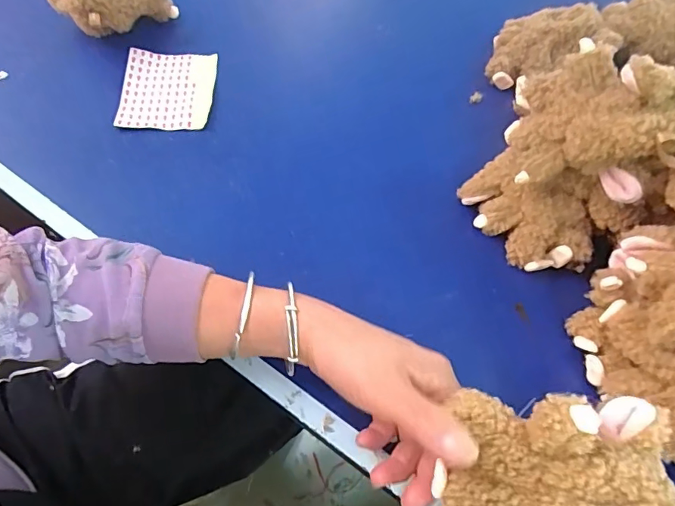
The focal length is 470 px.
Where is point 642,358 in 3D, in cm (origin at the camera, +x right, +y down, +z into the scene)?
(20.4, 7.3, 34.9)

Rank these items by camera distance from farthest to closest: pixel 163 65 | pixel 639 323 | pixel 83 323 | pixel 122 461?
pixel 163 65 → pixel 122 461 → pixel 639 323 → pixel 83 323

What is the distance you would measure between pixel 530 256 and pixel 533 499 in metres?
0.22

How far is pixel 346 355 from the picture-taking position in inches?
11.57

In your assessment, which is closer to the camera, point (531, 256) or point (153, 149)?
point (531, 256)

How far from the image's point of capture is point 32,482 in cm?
37.9

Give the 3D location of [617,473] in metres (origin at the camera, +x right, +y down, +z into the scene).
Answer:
(0.134, 0.108, 0.247)

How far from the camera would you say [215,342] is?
31.9 centimetres

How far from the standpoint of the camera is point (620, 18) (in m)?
0.58

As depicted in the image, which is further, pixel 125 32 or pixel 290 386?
pixel 125 32

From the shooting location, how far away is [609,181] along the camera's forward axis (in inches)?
15.32

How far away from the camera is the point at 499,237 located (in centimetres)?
45.3

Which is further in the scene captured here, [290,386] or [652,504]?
[290,386]

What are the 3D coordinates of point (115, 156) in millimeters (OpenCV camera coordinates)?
(-226, -98, 457)

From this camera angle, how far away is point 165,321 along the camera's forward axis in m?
0.31

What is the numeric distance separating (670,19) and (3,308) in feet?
2.24

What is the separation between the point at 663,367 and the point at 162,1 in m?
0.58

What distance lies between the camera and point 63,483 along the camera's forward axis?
1.274 feet

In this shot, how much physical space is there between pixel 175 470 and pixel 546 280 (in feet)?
1.30

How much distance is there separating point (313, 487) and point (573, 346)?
1.867 ft

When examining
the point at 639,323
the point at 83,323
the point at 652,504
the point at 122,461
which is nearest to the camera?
the point at 652,504

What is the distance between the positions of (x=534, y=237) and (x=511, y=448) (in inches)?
8.52

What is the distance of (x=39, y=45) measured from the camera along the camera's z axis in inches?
20.14
